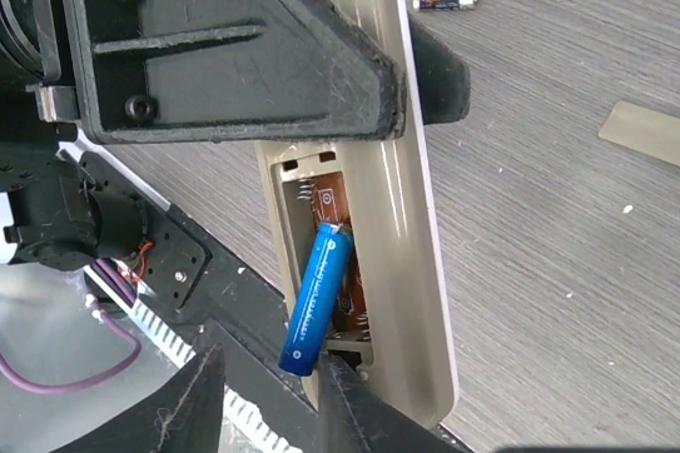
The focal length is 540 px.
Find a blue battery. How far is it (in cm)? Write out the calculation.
Location: (333, 243)
Endpoints: (294, 373), (339, 225)
Size in pixels = sqrt((339 - 294)^2 + (373 - 225)^2) = 155 px
Actual size ≈ 4.2 cm
Distance = focal length * actual size / size in pixels = 540 * 4.2 / 155 = 14.6 cm
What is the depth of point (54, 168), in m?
0.428
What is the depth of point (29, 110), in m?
0.253
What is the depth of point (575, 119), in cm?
34.3
